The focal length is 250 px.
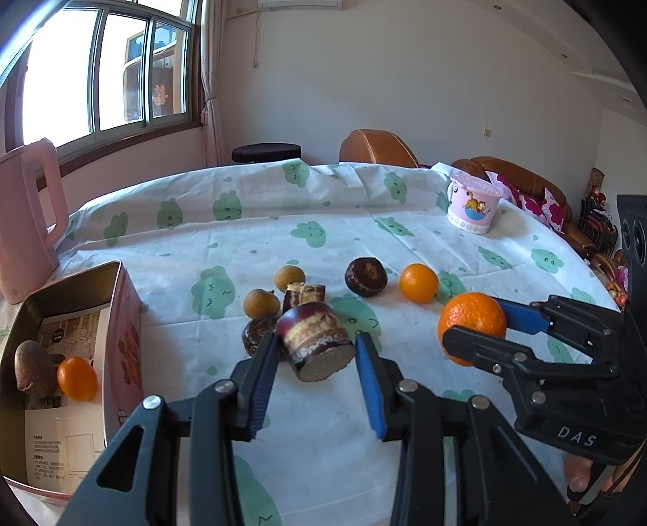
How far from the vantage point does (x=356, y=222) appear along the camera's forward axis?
0.35 m

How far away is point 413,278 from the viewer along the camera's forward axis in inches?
8.32

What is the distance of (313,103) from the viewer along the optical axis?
1.95 m

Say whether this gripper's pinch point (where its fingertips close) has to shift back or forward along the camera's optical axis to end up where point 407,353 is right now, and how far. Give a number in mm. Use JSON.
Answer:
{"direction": "forward", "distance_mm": 44}

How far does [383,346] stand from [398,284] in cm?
8.2

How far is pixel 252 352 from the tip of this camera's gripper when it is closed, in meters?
0.05

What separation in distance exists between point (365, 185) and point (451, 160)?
2.57 metres

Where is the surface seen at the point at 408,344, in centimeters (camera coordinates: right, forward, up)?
(7.3, 18.2, -5.3)

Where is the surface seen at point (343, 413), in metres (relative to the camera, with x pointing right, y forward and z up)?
(0.017, 0.136, -0.085)

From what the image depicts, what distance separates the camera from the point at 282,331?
118mm

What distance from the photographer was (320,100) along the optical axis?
1929mm

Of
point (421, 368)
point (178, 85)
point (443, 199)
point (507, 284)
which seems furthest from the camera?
point (178, 85)

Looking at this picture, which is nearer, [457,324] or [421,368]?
[457,324]

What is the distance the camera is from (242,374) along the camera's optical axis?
86mm

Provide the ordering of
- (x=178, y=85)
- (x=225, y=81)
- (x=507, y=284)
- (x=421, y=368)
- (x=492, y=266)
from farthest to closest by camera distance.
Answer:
(x=225, y=81) → (x=178, y=85) → (x=492, y=266) → (x=507, y=284) → (x=421, y=368)

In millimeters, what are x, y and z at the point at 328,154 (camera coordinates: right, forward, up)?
(125, 2268, 1224)

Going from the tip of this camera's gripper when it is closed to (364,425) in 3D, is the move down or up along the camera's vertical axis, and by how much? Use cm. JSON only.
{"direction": "down", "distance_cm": 5.6}

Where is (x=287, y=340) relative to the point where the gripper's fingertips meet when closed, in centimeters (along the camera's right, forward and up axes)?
(-1.3, -1.7, 0.5)

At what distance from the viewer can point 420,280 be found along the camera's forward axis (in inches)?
8.21

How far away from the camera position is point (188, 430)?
0.06 metres

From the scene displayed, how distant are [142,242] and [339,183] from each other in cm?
31.0

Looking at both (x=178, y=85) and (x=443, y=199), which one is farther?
(x=178, y=85)

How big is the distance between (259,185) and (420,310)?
0.930ft

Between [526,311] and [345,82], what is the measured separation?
2529 mm

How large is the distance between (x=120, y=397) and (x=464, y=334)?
0.20m

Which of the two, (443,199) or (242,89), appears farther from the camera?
(242,89)

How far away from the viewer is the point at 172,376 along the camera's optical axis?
14.3cm
